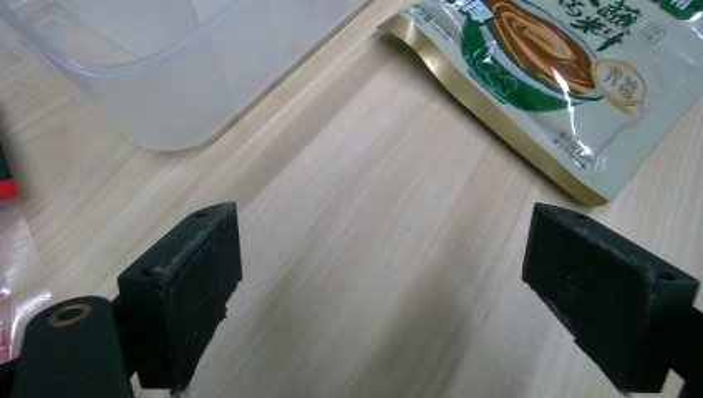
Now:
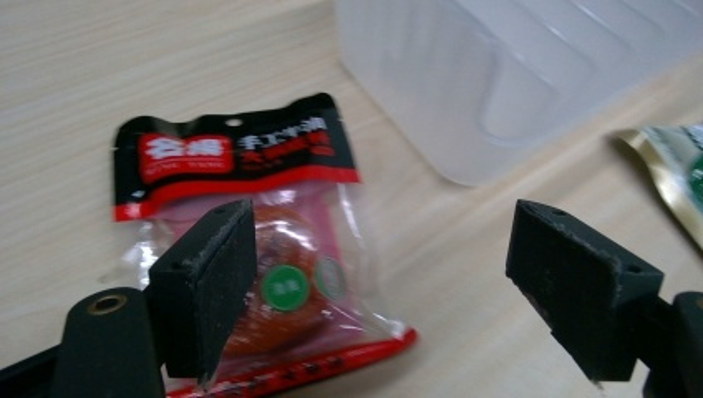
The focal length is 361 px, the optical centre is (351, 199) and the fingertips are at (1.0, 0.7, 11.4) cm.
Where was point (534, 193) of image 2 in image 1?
[290, 128]
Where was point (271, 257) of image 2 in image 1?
out of view
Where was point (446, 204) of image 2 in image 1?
[168, 183]
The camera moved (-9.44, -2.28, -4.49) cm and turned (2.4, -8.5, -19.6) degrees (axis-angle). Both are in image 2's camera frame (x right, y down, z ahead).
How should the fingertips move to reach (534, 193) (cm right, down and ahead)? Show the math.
In image 1: (290, 128)
Lens distortion: small
Corrected for the turn = (290, 128) rotated by (-2.4, 8.5, 19.6) degrees = (368, 137)
Disparity in x = 368 − 534 = -166 px
Pixels from centre = 368 − 351 = 17 px
Depth = (focal length × move right − pixels from centre × move ahead) ÷ disparity = (361 × (-9.44) − 17 × (-4.49)) ÷ (-166) = (-3407.84 − (-76.33)) ÷ (-166) = -3331.51 ÷ (-166) = 20.1 cm
Right of the camera = (x − centre x) × depth ÷ focal length = (534 − 351) × 20.1 ÷ 361 = 10.2 cm
Down from the camera = (y − centre y) × depth ÷ focal length = (193 − 199) × 20.1 ÷ 361 = -0.3 cm
From the fingertips = (right, down, depth) − fingertips = (10.2, -0.3, 20.1) − (1.0, 0.7, 11.4) = (9.2, -1.0, 8.7) cm
Between the fingers? no
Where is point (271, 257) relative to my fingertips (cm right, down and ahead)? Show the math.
In image 1: out of view, so can't triangulate
Depth by eye ≈ 14.6 cm
Right of the camera = (x − centre x) × depth ÷ focal length = (271 − 351) × 14.6 ÷ 361 = -3.2 cm
Down from the camera = (y − centre y) × depth ÷ focal length = (257 − 199) × 14.6 ÷ 361 = 2.3 cm
From the fingertips = (right, down, depth) − fingertips = (-3.2, 2.3, 14.6) − (1.0, 0.7, 11.4) = (-4.2, 1.6, 3.2) cm
Between the fingers? no
